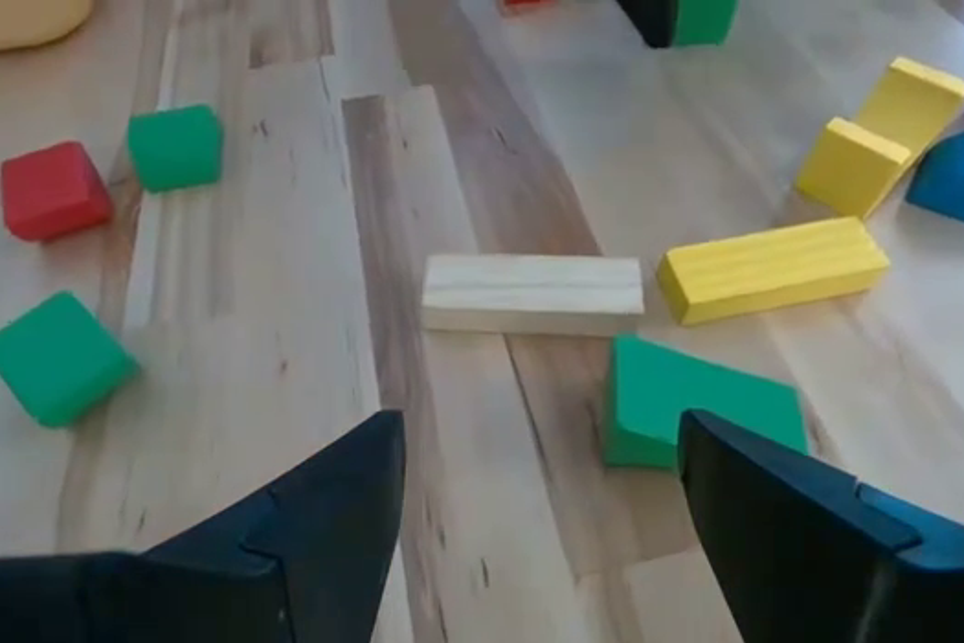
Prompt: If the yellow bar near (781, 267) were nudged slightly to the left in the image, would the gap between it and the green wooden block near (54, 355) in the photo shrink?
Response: yes

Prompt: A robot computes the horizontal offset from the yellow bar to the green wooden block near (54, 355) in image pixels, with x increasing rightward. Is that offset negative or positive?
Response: negative

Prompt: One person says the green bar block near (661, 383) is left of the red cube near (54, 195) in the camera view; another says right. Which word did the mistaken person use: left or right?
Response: left

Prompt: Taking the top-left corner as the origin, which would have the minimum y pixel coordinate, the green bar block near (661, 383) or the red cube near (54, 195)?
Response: the red cube

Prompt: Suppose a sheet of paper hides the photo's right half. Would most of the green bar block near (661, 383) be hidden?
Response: yes

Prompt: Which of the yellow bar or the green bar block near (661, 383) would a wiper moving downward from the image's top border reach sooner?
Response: the yellow bar

